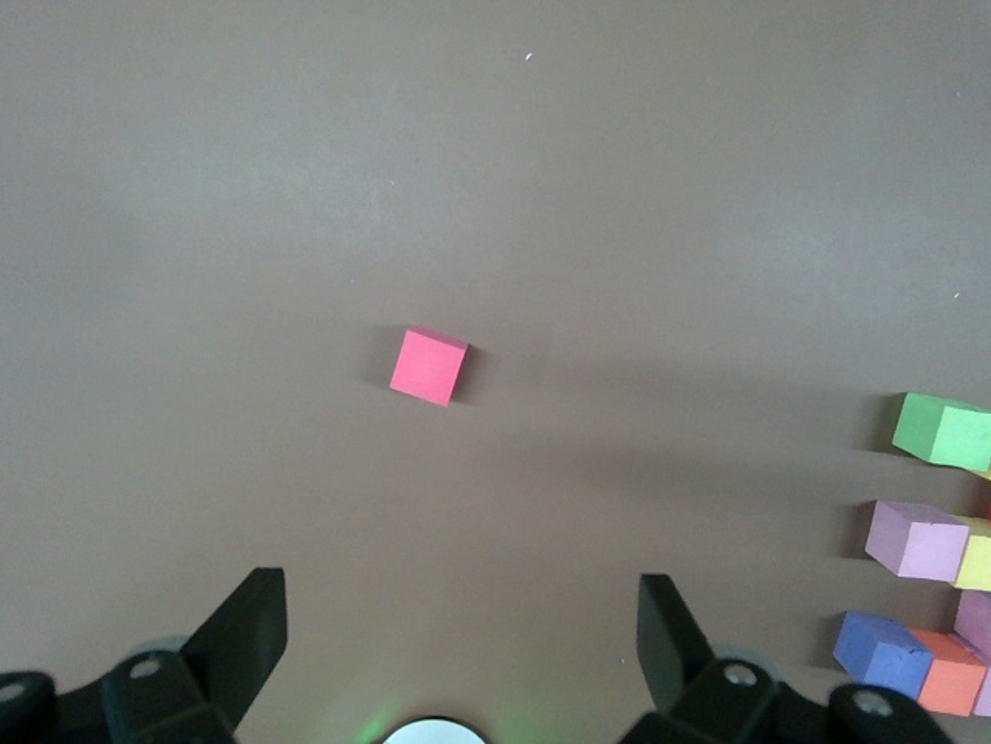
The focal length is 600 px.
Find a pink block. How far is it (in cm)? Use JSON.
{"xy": [431, 357], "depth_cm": 57.8}
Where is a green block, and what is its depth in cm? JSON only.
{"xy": [948, 433], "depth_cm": 58.4}
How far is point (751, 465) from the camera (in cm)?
65.8
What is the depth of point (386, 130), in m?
0.597
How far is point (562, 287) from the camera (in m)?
0.624
